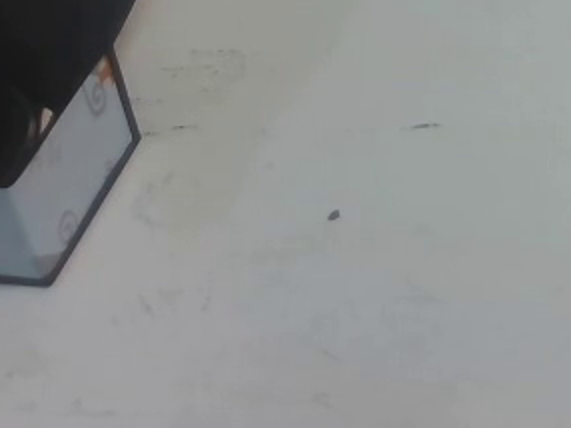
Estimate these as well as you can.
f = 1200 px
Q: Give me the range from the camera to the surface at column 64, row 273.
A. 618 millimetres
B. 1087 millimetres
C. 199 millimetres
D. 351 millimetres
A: D
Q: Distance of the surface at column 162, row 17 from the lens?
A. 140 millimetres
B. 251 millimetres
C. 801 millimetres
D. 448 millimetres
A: D
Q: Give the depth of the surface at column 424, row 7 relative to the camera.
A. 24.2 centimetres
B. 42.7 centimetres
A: B
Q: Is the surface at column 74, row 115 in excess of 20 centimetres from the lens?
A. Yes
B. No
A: A
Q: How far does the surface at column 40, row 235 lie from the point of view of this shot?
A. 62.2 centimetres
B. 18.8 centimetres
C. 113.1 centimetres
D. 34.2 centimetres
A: D
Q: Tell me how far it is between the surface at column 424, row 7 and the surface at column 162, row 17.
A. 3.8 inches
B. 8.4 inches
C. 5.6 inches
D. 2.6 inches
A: A
